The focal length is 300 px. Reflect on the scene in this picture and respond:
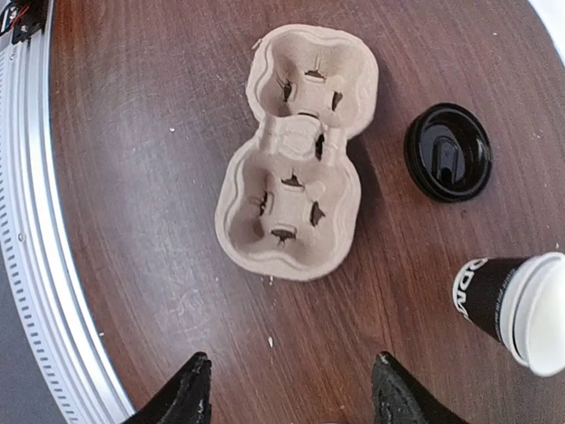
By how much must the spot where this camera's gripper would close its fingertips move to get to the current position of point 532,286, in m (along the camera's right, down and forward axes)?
(0.162, -0.004, 0.056)

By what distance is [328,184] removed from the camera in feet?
0.809

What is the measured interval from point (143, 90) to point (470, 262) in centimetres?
37.9

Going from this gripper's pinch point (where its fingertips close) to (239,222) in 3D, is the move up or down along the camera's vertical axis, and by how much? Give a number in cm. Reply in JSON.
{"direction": "up", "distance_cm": 4.5}

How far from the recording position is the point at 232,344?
26.1 cm

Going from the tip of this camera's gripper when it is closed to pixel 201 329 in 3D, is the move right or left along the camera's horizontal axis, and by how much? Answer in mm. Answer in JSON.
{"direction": "left", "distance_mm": 82}

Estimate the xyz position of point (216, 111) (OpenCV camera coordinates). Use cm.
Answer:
(-6.7, -9.4, 27.2)

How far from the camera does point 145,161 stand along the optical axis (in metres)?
0.270

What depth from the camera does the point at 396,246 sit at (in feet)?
0.869

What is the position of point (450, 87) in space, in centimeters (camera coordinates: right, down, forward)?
(17.7, -13.2, 27.2)

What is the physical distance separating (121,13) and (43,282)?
13.34 inches

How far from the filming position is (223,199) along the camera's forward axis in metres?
0.224

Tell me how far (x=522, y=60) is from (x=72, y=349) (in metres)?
0.662

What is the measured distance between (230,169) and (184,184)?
6.8 cm

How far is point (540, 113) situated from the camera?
272mm

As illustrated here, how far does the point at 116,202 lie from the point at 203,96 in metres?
0.136

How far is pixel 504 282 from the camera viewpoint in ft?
0.591

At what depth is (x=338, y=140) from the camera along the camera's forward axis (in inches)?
9.17

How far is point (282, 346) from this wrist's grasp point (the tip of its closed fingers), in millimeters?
184

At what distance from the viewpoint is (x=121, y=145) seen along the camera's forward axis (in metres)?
0.271

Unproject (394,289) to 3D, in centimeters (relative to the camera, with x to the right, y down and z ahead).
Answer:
(10.1, 7.4, 26.3)

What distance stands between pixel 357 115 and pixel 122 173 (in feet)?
0.752
